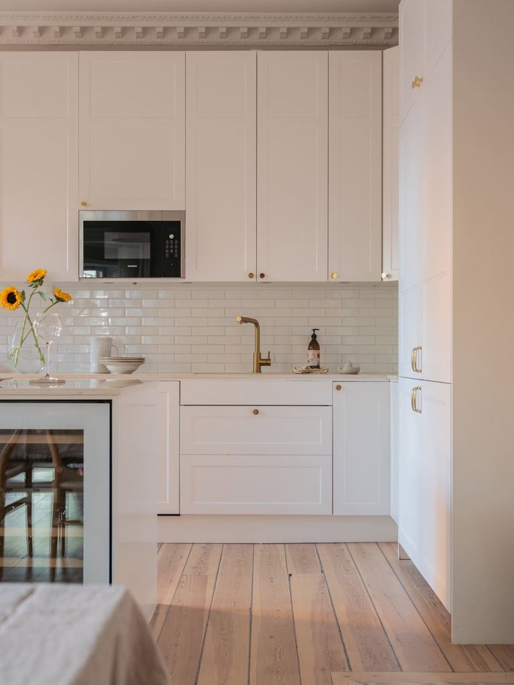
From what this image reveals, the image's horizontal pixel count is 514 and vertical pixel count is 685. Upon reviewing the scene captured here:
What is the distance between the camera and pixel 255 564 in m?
2.95

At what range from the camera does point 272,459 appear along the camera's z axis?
131 inches

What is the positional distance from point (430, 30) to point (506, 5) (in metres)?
0.39

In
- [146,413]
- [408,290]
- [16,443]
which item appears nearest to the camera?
[16,443]

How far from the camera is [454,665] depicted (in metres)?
1.95

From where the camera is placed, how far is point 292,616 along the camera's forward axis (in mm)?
2336

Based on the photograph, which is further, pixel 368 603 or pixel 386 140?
pixel 386 140

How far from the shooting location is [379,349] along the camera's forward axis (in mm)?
3896

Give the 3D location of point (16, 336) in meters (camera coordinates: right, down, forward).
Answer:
(-0.74, -0.02, 1.87)

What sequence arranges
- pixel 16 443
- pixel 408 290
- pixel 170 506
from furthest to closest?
1. pixel 170 506
2. pixel 408 290
3. pixel 16 443

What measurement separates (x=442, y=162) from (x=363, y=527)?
80.6 inches

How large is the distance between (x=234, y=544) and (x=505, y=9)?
2.76 meters

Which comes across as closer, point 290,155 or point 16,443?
point 16,443

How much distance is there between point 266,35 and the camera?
379 centimetres

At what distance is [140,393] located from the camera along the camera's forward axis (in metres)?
2.06

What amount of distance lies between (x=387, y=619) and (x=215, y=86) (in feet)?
9.58

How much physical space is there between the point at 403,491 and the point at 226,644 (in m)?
1.17

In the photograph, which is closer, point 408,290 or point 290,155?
point 408,290

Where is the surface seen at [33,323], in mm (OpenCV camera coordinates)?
(-702, -60, 1900)

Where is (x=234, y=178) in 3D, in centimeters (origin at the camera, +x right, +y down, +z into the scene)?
(-13, -95, 353)

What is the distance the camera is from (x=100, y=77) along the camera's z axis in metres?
3.54

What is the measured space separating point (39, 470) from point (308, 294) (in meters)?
2.47

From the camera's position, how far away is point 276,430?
3.33 metres
